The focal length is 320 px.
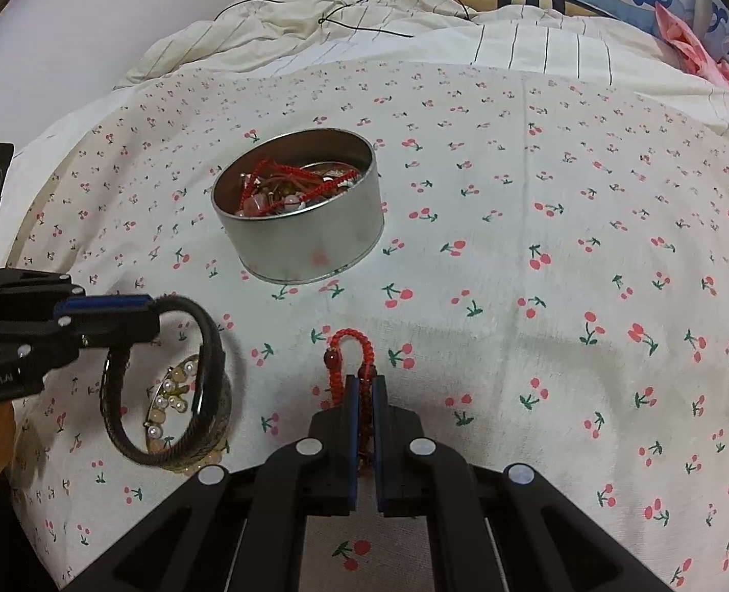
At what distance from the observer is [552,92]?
0.780 ft

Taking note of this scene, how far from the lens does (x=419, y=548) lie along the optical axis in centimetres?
8.5

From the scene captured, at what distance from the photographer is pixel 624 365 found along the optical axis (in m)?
0.10

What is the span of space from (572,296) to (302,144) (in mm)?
191

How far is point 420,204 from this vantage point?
18.9cm

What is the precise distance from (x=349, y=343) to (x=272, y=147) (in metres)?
0.15

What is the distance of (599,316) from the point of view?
113mm

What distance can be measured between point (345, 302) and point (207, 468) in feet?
0.34

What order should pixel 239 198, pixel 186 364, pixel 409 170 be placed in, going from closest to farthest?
pixel 186 364 → pixel 239 198 → pixel 409 170

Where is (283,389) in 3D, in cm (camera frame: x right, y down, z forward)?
(-3.7, 4.2, 13.6)

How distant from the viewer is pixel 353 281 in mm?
160

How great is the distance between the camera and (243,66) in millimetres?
518

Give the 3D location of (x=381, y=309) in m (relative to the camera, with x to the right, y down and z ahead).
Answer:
(0.008, 0.006, 0.145)

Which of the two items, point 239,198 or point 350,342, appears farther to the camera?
point 239,198

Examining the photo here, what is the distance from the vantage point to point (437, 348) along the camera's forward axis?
0.13m

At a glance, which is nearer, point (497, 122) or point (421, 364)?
point (421, 364)

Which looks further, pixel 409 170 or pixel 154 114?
pixel 154 114

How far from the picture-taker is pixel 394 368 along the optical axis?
0.421ft

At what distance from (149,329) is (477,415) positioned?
150mm

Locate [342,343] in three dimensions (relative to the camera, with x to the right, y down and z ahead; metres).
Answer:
(-0.010, 0.021, 0.140)

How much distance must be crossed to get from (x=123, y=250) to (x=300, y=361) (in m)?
0.24

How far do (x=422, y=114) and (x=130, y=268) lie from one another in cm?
29.2

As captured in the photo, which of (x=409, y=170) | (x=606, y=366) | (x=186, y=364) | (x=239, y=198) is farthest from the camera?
(x=409, y=170)
